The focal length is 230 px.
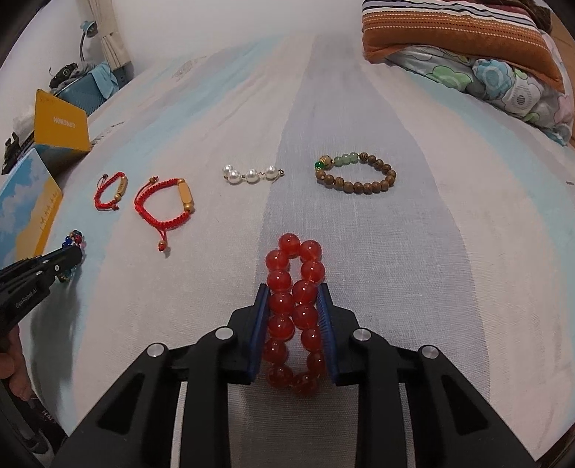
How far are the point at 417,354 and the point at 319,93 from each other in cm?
39.6

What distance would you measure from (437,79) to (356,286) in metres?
0.72

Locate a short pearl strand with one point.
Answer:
[251,175]

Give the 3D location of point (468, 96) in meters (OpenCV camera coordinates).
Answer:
(0.503, -0.388, 0.393)

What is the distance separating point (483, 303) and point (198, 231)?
0.692 feet

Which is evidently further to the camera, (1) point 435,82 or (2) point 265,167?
(1) point 435,82

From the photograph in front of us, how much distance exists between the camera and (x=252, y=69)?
520 mm

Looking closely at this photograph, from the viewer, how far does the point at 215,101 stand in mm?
367

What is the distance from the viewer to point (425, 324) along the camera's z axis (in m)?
0.11

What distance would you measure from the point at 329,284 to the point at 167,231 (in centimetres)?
13.0

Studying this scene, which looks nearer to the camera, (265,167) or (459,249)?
(459,249)

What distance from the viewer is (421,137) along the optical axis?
0.725 feet

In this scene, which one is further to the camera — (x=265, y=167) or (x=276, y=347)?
(x=265, y=167)

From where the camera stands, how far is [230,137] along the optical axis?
24.7 centimetres

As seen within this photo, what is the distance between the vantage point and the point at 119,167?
253mm

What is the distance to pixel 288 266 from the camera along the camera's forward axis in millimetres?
135

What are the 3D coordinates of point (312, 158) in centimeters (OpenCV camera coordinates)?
(2.3, -7.0, 20.1)

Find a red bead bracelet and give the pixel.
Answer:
(295, 286)

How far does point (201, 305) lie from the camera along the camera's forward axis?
0.423 feet
